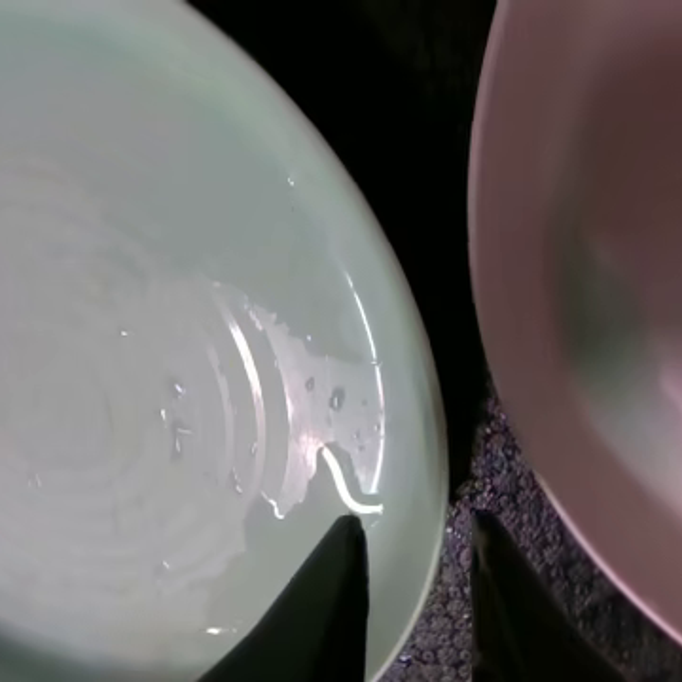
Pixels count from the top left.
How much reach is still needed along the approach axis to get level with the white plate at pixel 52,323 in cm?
4.9 cm

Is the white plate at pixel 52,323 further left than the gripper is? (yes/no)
yes

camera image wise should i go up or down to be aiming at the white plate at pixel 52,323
up

